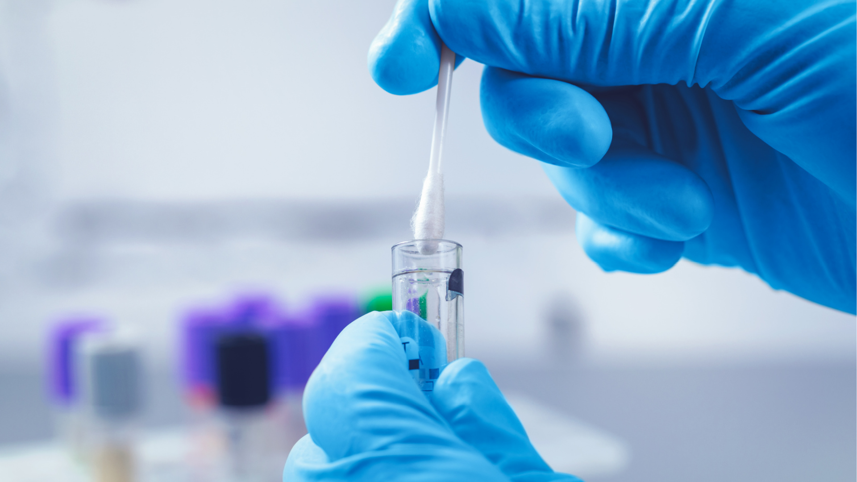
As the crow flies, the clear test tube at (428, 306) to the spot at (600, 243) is 6.9 cm.
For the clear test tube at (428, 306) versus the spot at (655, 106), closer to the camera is the clear test tube at (428, 306).
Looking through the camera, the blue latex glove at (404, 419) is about 12.2 cm away.
